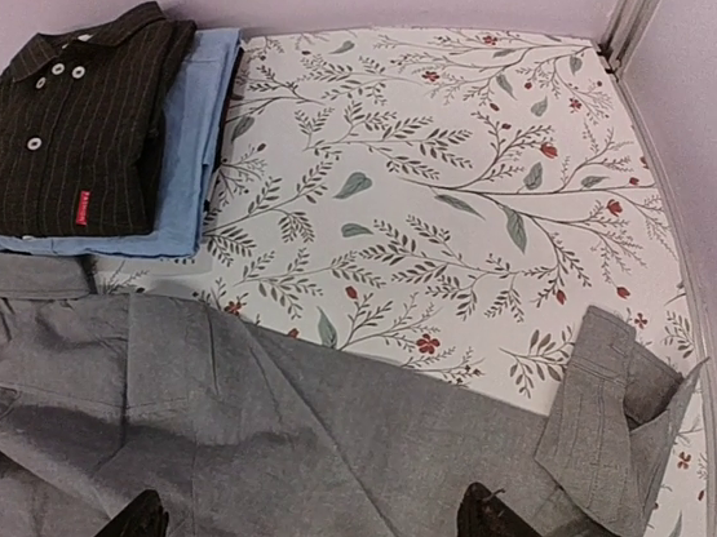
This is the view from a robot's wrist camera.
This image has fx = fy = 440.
Query: Getting the black pinstriped shirt @ <58, 150> to the grey cloth @ <310, 469> means moving it which way on screen, right or left?
Result: right
Query: With a forward move of 7 cm, do the fingertips end up beyond where they'd be level with the grey cloth @ <310, 469>? Return a boolean.
Result: false
Query: Considering only down and up in the image, which one backs the gripper off from the black pinstriped shirt @ <58, 150>?
Result: down
Query: The black pinstriped shirt @ <58, 150> remains still. In the picture, must the grey cloth @ <310, 469> travel down or up to get to it?
Result: up
Query: Would a 40 cm advance of the gripper push its fingertips past the spot where they're even with the black pinstriped shirt @ <58, 150>? Return a boolean.
Result: true
